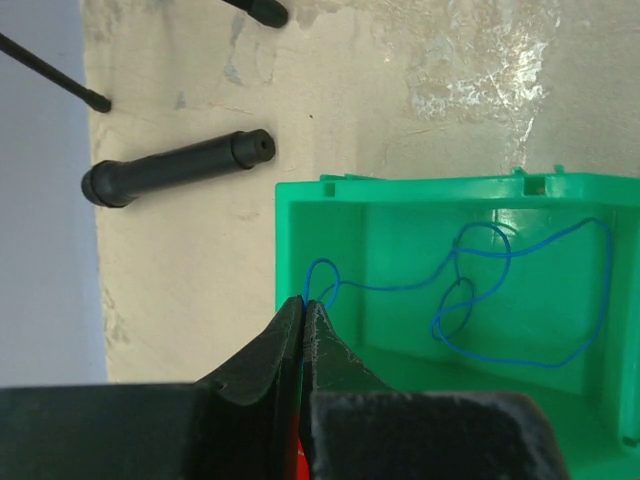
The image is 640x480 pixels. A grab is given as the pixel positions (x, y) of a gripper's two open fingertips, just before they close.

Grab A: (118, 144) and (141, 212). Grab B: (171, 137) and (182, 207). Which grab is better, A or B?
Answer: B

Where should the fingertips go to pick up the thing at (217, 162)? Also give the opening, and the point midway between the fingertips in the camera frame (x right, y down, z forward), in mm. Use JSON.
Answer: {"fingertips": [[177, 144], [181, 201]], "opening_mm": 53, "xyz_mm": [-137, -65, 361]}

